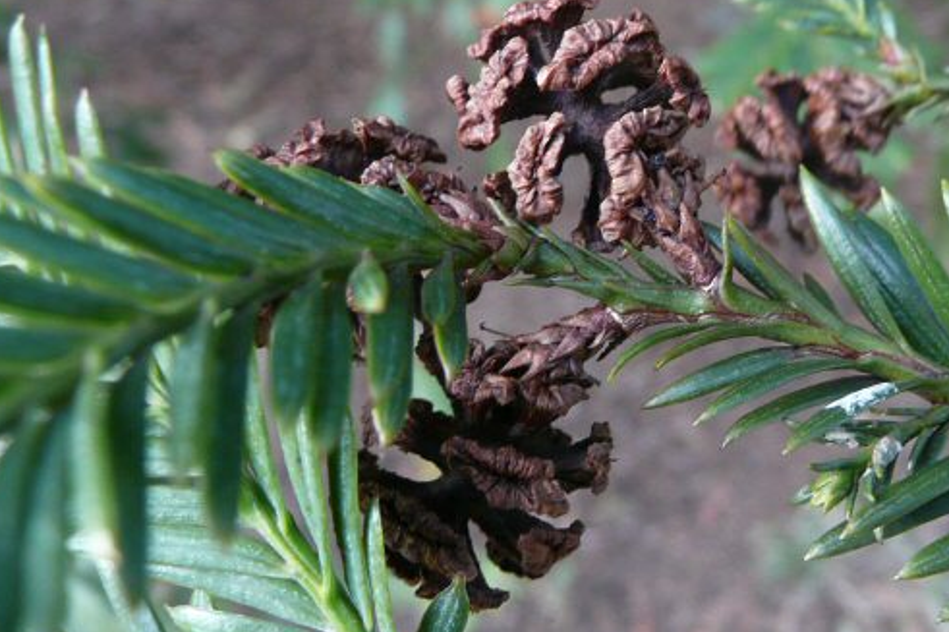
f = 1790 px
<question>Judging by the image, how wide do you think the dried brown cone seen at (594, 122) is (inches)?</question>
<answer>0.7</answer>
<question>Say which is nearer to the lens: the dried brown cone seen at (594, 122) or the green leaf seen at (115, 464).</question>
<answer>green leaf</answer>
<question>What is the distance between the green leaf seen at (115, 464) and the dried brown cone seen at (594, 122), measured point to point (inches)?</question>
<answer>2.3</answer>
<question>Measure longest side of the dried brown cone seen at (594, 122). (in inches)</question>
<answer>1.1</answer>
